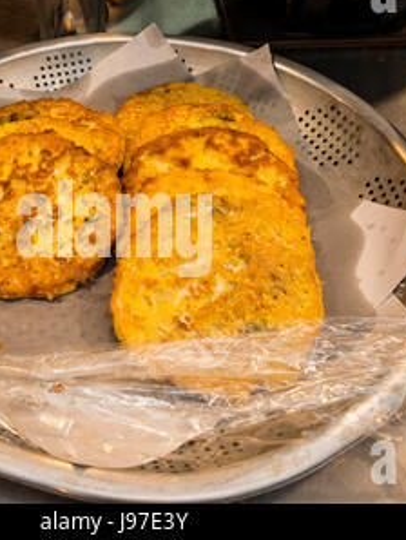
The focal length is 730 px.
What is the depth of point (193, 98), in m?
0.453
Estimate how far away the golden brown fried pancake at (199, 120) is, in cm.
43.0
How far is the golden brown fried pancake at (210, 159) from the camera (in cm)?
40.1
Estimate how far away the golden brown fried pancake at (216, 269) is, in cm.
36.5
